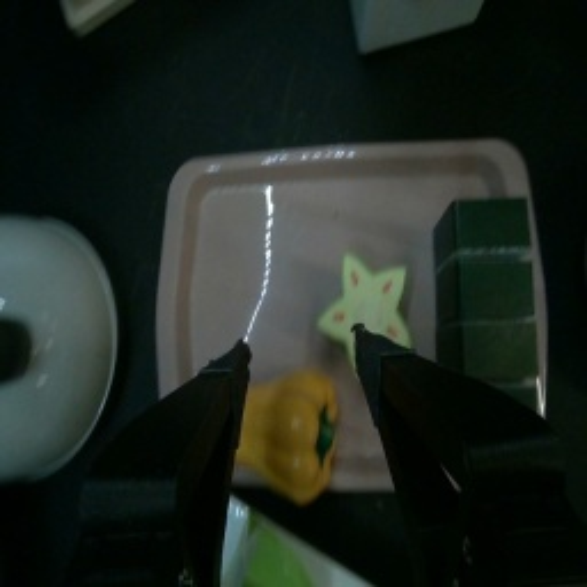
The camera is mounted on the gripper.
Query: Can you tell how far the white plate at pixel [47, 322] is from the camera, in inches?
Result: 7.6 inches
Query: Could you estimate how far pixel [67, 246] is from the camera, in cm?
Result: 20.9 centimetres
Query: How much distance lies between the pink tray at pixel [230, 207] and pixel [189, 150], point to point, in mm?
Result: 44 millimetres
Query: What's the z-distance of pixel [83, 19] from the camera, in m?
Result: 0.259 metres
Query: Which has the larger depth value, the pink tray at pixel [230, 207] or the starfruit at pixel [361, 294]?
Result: The pink tray
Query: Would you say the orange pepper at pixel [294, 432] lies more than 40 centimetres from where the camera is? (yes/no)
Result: No
